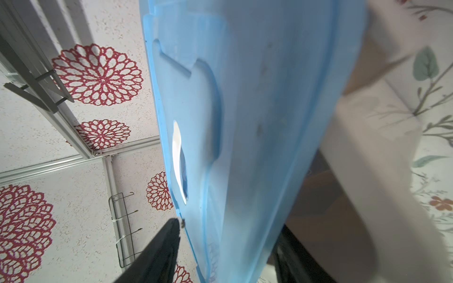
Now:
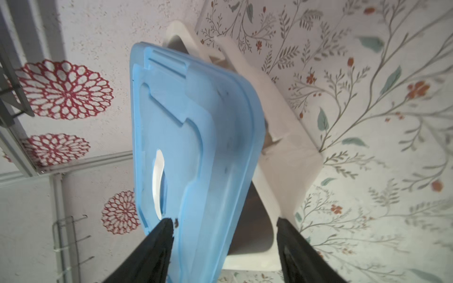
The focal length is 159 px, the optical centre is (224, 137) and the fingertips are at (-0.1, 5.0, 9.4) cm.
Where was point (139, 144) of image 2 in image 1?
[162, 122]
